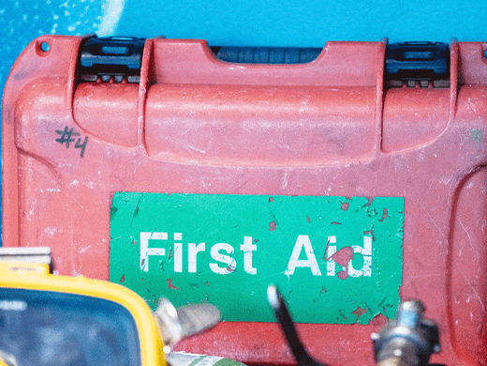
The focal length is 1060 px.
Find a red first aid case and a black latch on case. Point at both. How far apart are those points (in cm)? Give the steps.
Red first aid case: at (287, 193), depth: about 79.2 cm
Black latch on case: at (110, 59), depth: about 83.1 cm
Gap in the image plane: about 17.3 cm
Depth gap = 83.1 - 79.2 = 3.9 cm
Distance = sqrt(gap in the image plane^2 + depth gap^2) = sqrt(17.3^2 + 3.9^2) = 17.7 cm
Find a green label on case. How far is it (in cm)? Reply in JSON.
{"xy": [262, 251], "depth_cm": 79.5}
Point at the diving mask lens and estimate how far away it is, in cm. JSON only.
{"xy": [5, 327], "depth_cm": 62.8}
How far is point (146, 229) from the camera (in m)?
0.799
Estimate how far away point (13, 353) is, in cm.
62.8
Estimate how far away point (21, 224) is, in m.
0.824
